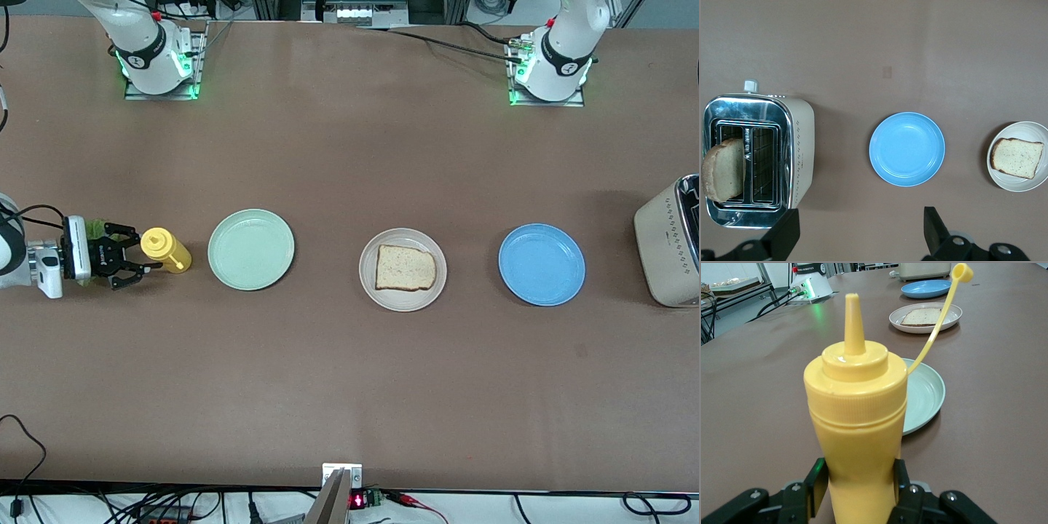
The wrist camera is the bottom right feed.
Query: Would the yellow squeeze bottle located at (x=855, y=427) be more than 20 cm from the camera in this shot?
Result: no
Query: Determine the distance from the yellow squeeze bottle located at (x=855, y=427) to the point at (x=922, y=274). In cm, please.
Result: About 112.4 cm apart.
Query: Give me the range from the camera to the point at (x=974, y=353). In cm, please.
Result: It's about 43.4 cm away.
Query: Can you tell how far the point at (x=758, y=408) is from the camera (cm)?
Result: The depth is 38.5 cm.
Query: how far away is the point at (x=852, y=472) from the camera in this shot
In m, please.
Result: 0.126 m.
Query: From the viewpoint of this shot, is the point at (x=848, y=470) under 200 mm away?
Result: yes
